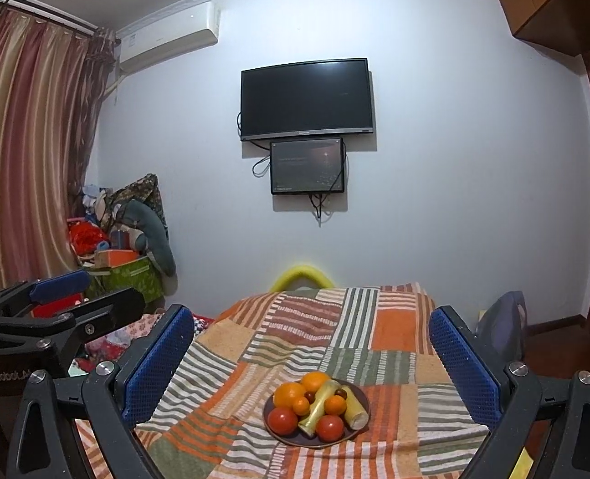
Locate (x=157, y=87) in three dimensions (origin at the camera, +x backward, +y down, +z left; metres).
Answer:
(-1.635, -1.080, 1.008)

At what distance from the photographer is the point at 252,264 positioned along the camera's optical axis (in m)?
1.68

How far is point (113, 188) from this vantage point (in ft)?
6.00

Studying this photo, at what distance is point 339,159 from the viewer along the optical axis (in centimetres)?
139.4

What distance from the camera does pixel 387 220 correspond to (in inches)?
58.11

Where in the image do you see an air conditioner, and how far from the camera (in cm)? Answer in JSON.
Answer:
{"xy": [168, 38], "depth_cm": 141.6}

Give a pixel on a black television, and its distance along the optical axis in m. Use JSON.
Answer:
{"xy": [307, 98], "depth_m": 1.382}

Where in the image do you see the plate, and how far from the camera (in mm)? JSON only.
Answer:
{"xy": [350, 433], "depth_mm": 380}

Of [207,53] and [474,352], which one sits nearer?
[474,352]

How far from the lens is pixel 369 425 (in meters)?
0.40

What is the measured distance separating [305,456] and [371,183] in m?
1.35

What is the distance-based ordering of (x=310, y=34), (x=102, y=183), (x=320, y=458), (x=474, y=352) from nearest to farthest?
(x=474, y=352) → (x=320, y=458) → (x=310, y=34) → (x=102, y=183)

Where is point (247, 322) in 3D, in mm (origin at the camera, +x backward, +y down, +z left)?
(-759, 233, 134)

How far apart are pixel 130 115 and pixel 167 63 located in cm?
47.7

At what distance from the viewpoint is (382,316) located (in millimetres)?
766

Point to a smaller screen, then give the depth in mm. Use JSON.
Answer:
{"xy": [308, 166], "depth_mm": 1435}

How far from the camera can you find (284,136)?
1.44m

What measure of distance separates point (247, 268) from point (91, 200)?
1.29m

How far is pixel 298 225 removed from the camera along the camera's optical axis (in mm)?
1585

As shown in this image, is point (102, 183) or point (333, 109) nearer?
point (333, 109)

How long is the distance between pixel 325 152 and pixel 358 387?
1.18 metres
